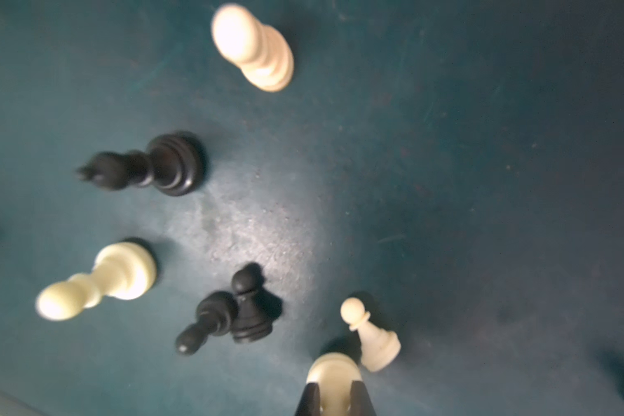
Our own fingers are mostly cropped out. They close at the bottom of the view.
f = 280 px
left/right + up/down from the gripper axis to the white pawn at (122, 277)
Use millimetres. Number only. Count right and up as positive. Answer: -77, 31
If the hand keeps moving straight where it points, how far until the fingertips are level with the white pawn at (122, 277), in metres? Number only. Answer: 0.024
